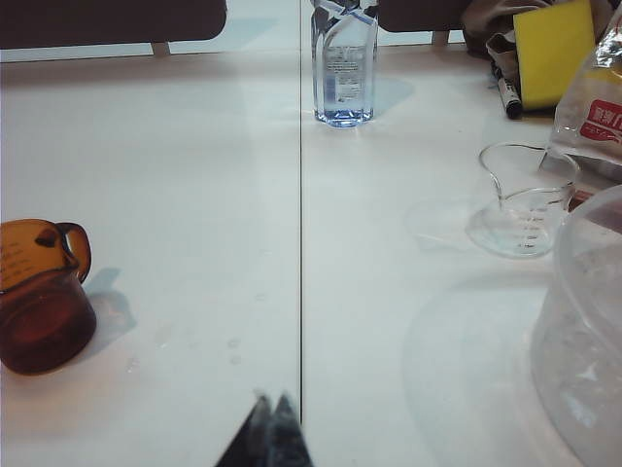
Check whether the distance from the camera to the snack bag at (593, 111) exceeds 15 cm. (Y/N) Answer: Y
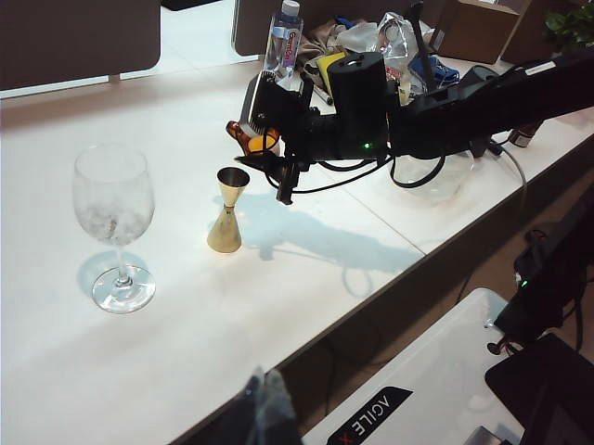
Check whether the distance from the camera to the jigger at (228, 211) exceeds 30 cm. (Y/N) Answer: Y
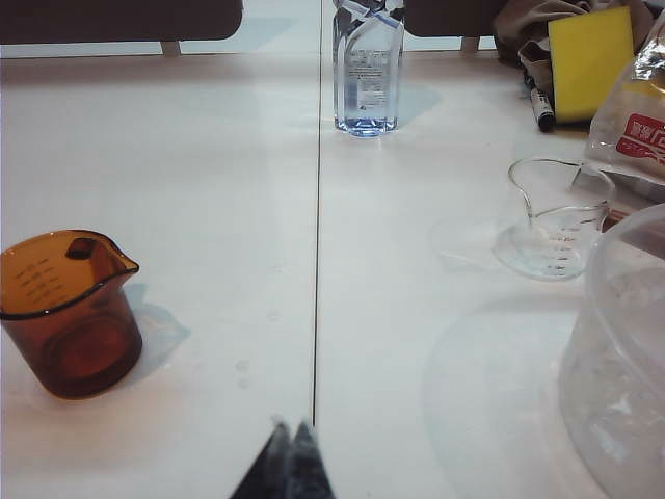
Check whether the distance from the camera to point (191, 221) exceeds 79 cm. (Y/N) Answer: N
